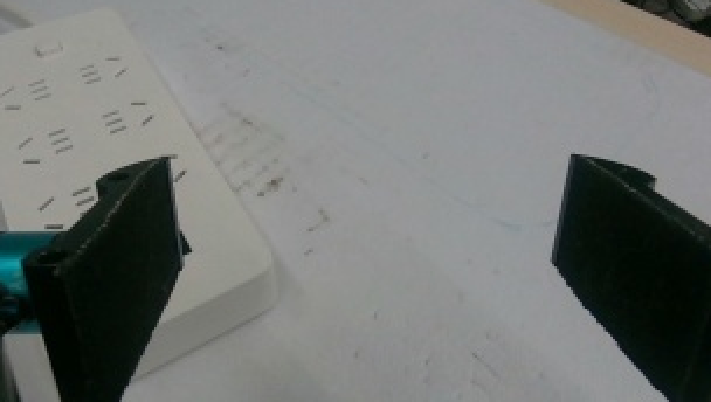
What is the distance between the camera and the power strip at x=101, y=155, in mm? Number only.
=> 222
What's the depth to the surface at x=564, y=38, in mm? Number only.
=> 357
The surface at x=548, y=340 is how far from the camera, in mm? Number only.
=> 212
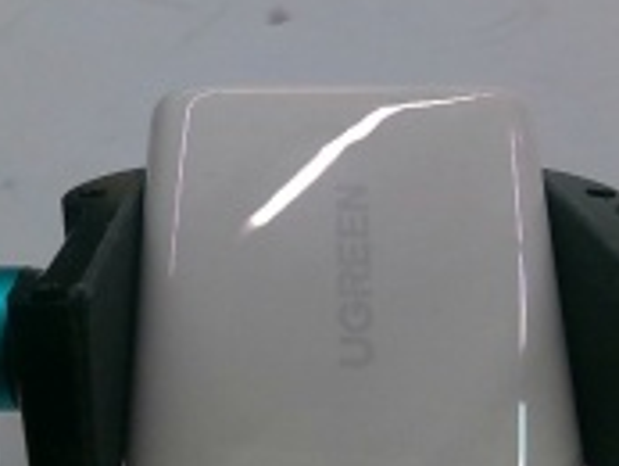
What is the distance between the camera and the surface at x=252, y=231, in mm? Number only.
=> 94
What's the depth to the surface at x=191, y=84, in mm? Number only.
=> 233
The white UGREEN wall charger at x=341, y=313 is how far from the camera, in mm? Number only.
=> 90
